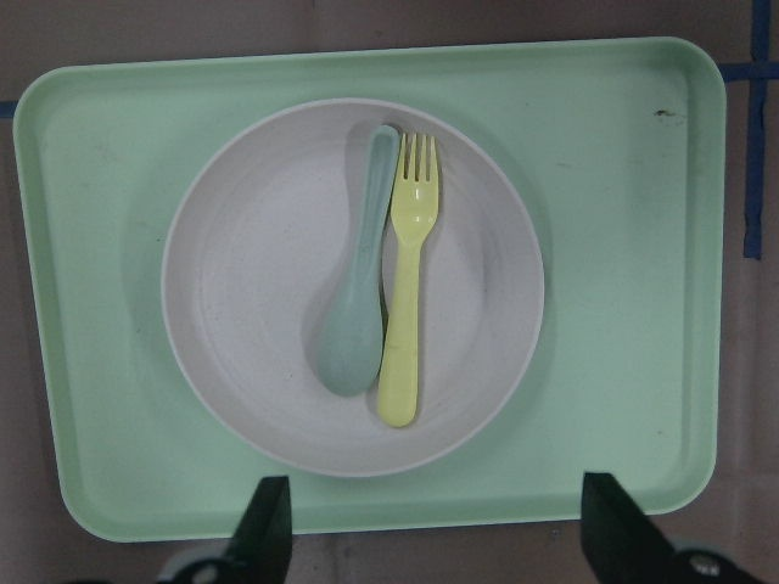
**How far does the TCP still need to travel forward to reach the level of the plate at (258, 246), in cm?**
The approach-axis offset between the TCP and the plate at (258, 246) is 16 centimetres.

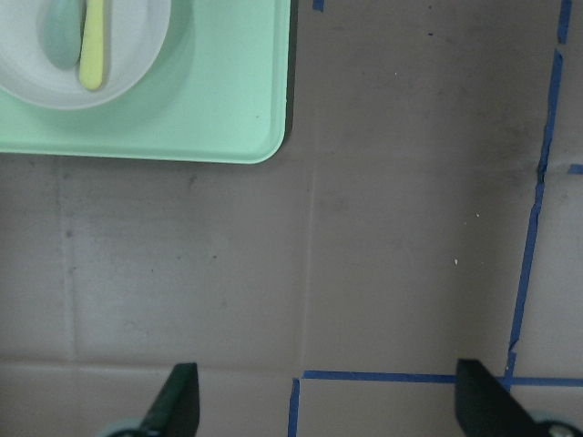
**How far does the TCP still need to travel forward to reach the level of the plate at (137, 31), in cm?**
The approach-axis offset between the TCP and the plate at (137, 31) is 25 centimetres.

